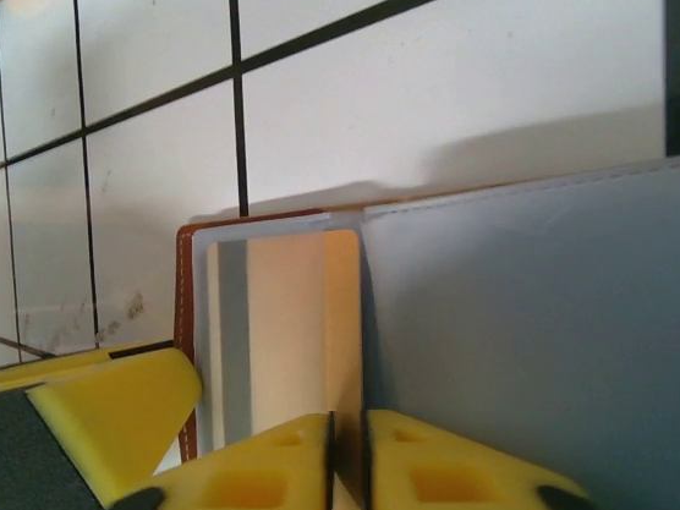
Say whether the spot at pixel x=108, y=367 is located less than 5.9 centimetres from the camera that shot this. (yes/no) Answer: No.
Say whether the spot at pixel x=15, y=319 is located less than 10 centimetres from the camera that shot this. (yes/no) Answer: No.
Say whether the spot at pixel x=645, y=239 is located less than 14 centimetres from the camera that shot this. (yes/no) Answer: Yes.
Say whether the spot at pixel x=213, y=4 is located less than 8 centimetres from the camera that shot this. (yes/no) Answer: No.
